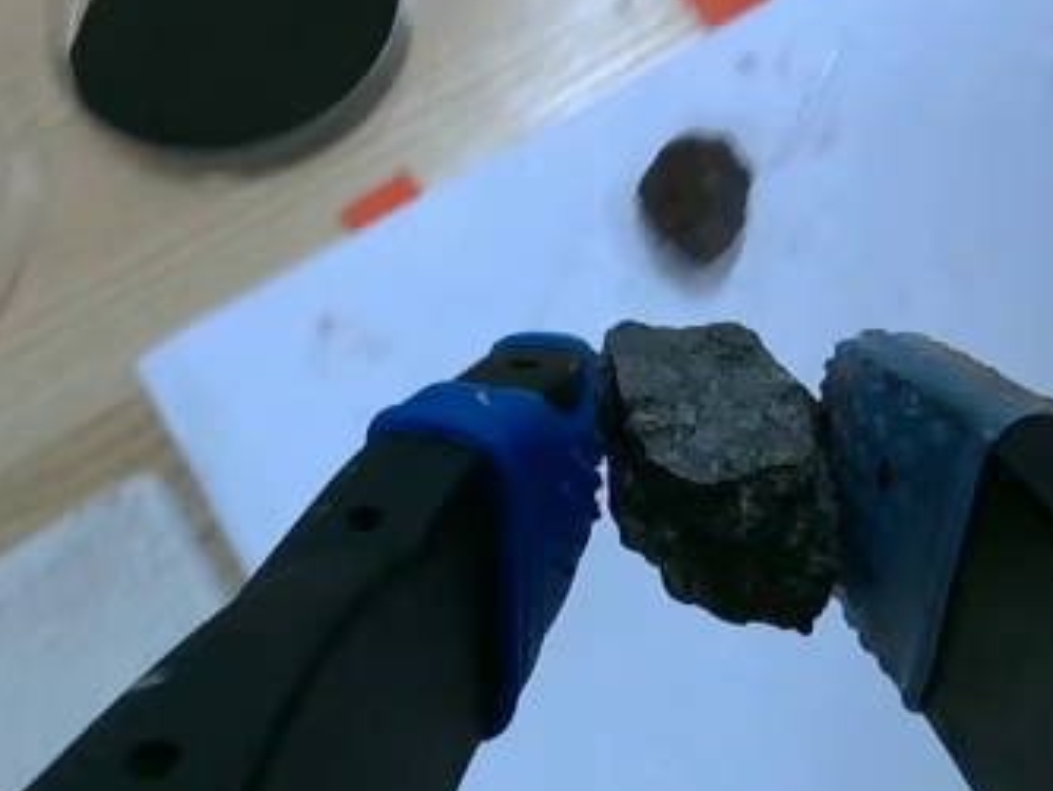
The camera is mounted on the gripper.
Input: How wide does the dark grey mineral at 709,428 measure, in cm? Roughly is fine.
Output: Around 2 cm.
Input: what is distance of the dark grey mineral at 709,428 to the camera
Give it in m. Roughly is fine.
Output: Around 0.13 m.
